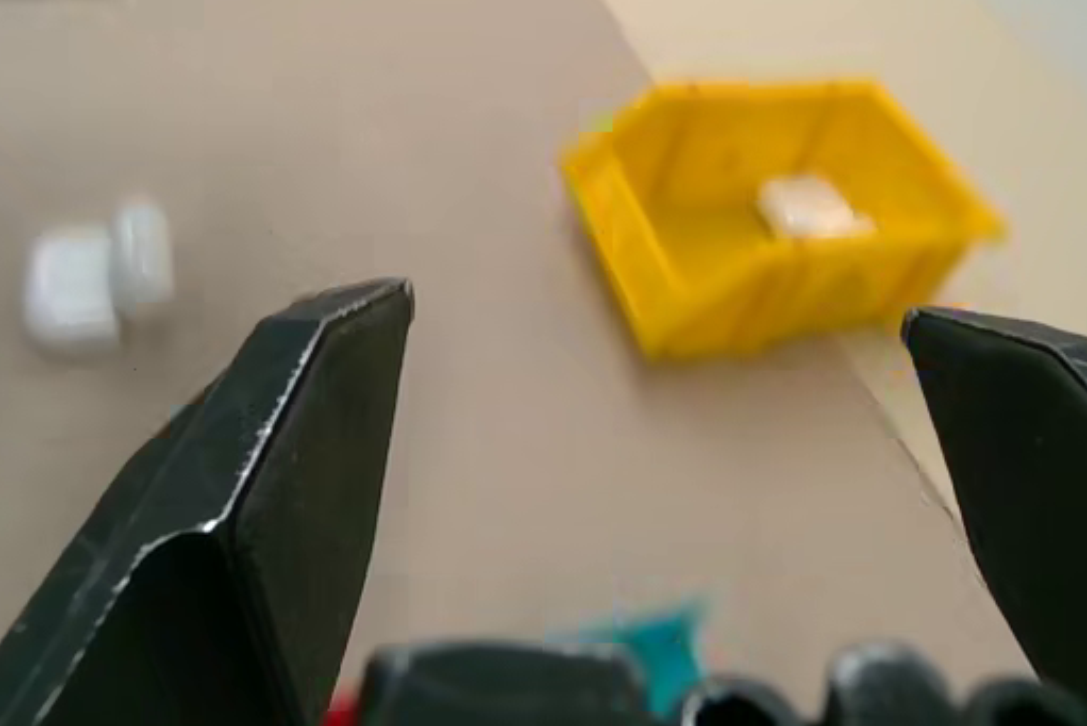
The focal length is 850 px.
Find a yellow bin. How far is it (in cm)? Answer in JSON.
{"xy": [666, 182], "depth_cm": 42.6}
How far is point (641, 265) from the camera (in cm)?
35.8
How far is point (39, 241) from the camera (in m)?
0.32
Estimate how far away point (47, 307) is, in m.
0.30
